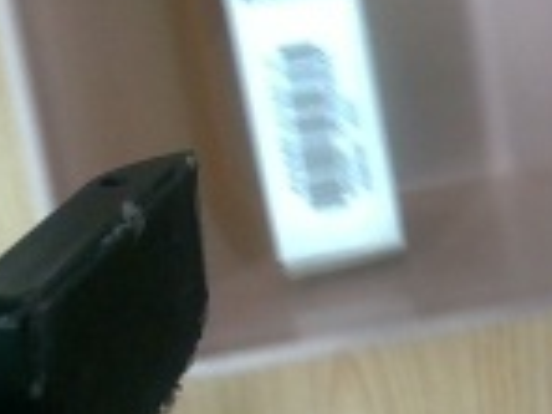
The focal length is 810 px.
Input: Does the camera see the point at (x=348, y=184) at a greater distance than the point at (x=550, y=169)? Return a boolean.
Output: False
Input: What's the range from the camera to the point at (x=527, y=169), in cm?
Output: 26.3cm
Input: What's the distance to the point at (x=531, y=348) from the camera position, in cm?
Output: 27.6cm
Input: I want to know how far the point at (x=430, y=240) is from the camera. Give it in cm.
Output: 27.1cm
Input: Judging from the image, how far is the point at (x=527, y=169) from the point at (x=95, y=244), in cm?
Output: 21.0cm
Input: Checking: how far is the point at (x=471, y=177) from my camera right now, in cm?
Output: 26.6cm
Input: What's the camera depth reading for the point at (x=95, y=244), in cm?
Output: 7.9cm
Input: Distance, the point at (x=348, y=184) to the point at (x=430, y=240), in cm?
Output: 9.8cm
